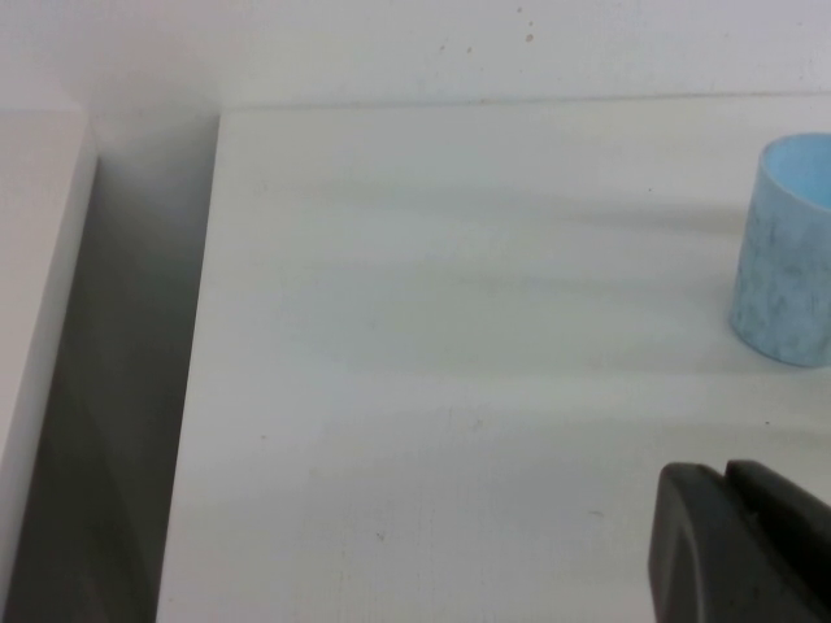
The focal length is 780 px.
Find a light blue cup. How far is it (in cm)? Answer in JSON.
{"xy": [784, 253], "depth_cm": 33.5}
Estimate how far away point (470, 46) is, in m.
0.584
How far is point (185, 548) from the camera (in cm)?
28.7
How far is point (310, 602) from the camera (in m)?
0.271
